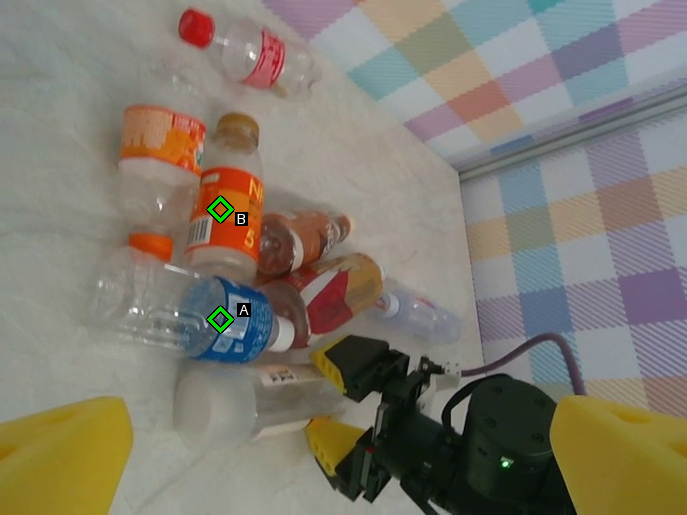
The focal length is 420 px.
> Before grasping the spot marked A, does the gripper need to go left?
Yes.
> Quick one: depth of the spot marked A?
Around 11.7 inches.
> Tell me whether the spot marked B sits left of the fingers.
Yes.
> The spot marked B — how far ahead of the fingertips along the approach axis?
Something like 9.7 inches.
